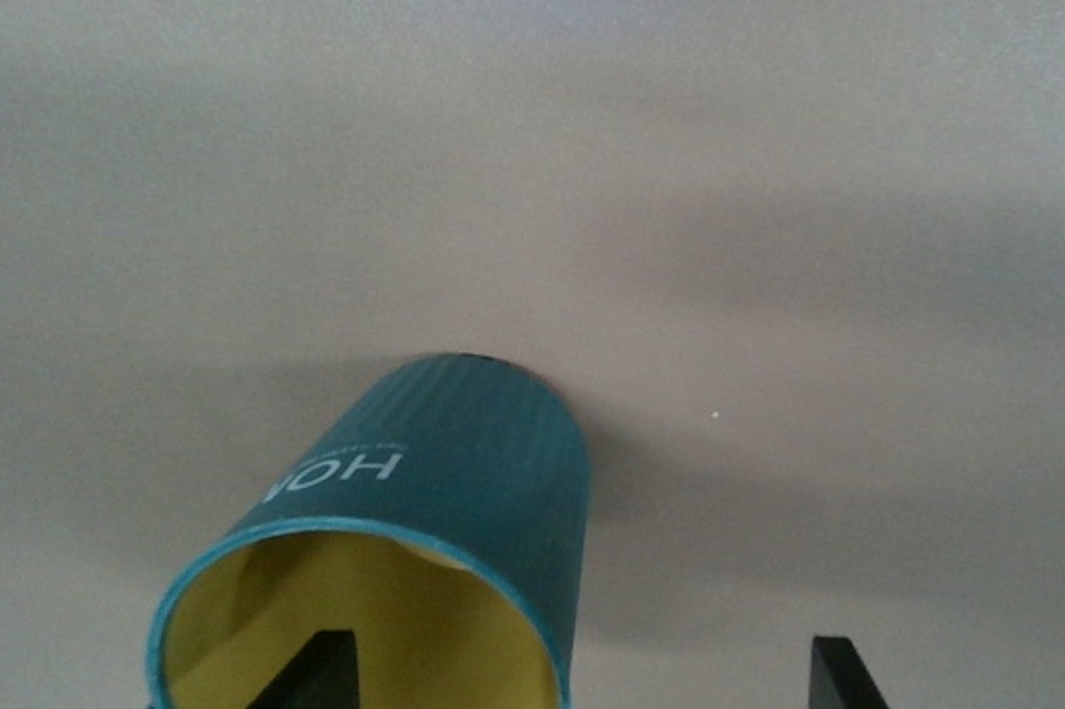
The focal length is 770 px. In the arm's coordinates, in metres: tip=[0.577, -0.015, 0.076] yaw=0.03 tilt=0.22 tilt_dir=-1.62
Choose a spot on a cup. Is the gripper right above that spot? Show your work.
Cup: at (423, 532)
Spot straight below the gripper: (608, 477)
Error right in the picture: about -0.029 m
Error up in the picture: about 0.037 m (measured in the arm's xy plane; from this camera angle, the point appears below the landing spot)
Picture right, in the arm's axes = (cos(yaw), sin(yaw)) = (cos(0.03), sin(0.03)) = (1.000, 0.030)
Picture up, in the arm's axes = (-sin(yaw), cos(yaw)) = (-0.030, 1.000)
Move = error right * picture right + error up * picture up = -0.029 * (1.000, 0.030) + 0.037 * (-0.030, 1.000) = (-0.030, 0.036) m
New position = tip + move = (0.577, -0.015) + (-0.030, 0.036) = (0.547, 0.021) m
Distance to move = sqrt((-0.030)^2 + 0.036^2) = 0.047 m
Lined up (within 0.02 m)? 0.047 >= 0.02, so no
